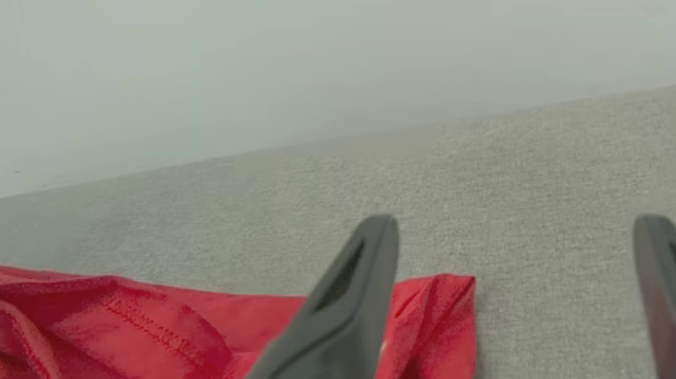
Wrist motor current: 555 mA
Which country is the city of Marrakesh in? Marrakesh is in Morocco.
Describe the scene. A piece of red cloth with visible stitching lies crumpled along the lower left of a grey textured surface. Two dark gripper fingers reach in from the bottom and the right edge. Behind the surface is a plain, pale background.
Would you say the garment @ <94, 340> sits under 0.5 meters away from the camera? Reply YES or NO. YES.
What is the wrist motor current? The wrist motor current is 555 mA.
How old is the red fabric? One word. Unknown
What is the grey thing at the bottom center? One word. Gripper
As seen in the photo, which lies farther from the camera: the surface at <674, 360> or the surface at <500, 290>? surface at <500, 290>
